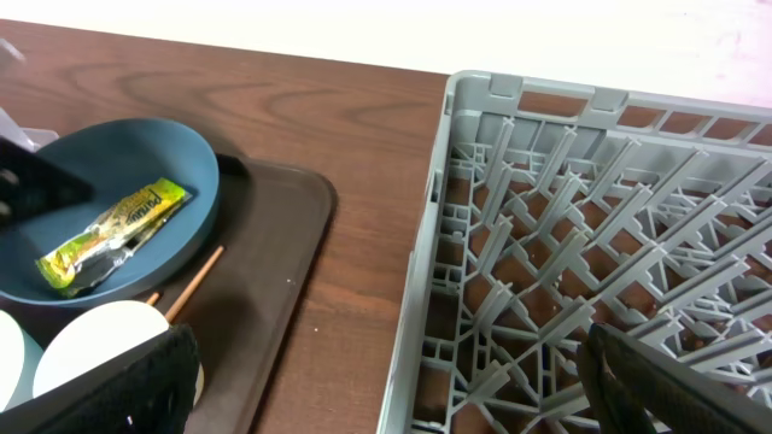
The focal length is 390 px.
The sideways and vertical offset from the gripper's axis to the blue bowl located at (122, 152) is 27.4 centimeters to the left and 3.8 centimeters down.
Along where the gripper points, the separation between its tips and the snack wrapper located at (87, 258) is 22.1 centimeters.
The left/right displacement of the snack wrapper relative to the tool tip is 26.1 centimeters to the left.
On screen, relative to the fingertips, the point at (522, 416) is lower.
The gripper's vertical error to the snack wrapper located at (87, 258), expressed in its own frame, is 10.5 centimeters down.
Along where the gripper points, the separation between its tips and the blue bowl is 32.3 centimeters.
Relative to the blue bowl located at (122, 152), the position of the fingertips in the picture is lower.
